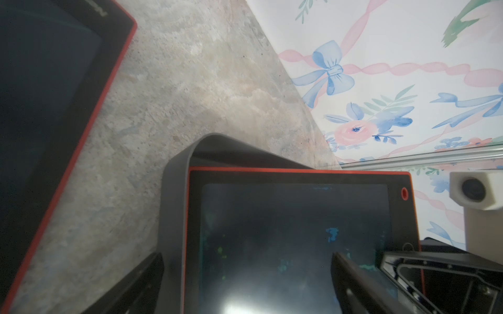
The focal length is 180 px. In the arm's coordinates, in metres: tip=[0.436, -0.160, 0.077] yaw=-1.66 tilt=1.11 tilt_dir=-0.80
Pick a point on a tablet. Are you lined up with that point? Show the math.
Tablet: at (65, 40)
Going straight down, the gripper lands at: (182, 247)
Gap right in the picture ≈ -0.085 m
Gap up in the picture ≈ 0.105 m
Picture right, in the arm's axes = (cos(yaw), sin(yaw)) = (cos(-1.66), sin(-1.66)) = (-0.089, -0.996)
Picture up, in the arm's axes = (-sin(yaw), cos(yaw)) = (0.996, -0.089)
Move = gap right × picture right + gap up × picture up = -0.085 × (-0.089, -0.996) + 0.105 × (0.996, -0.089) = (0.112, 0.075) m
New position = tip + move = (0.436, -0.160) + (0.112, 0.075) = (0.548, -0.085) m
Distance to move = √(0.112² + 0.075²) = 0.135 m
Lined up (within 0.02 m)? 0.135 ≥ 0.02, so no
